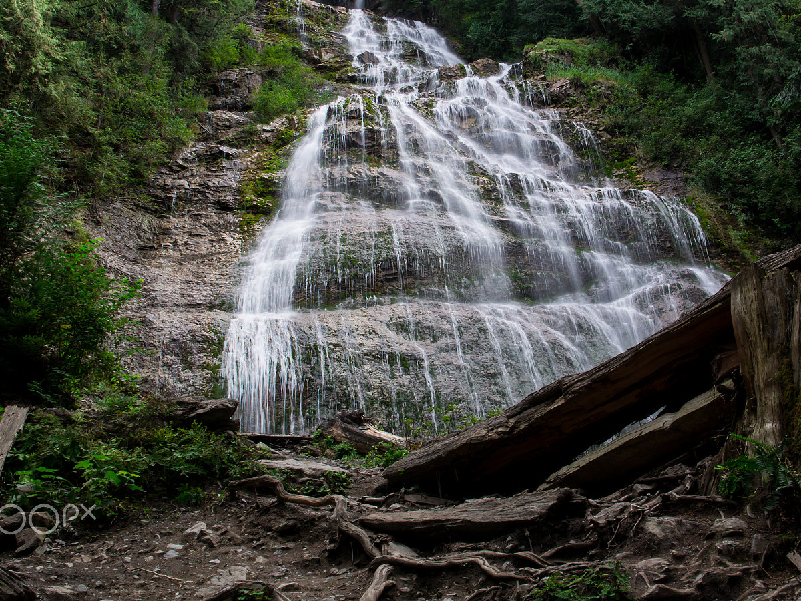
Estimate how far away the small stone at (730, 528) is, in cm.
282.0
